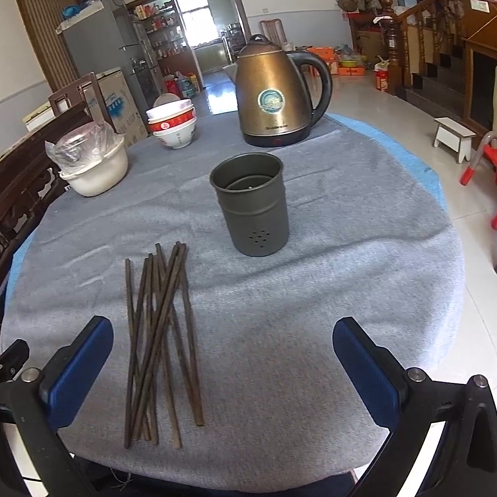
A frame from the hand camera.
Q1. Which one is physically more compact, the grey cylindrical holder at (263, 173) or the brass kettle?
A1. the grey cylindrical holder

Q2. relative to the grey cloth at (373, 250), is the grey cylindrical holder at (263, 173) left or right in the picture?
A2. left

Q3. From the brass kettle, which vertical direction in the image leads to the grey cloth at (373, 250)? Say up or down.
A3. down

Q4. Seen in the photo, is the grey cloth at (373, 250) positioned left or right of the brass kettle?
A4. right

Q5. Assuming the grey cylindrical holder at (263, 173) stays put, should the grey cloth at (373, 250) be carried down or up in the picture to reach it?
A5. up

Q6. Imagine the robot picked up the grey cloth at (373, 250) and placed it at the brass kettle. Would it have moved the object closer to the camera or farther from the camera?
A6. farther

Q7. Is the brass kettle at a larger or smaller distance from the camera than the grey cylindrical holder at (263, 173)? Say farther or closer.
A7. farther

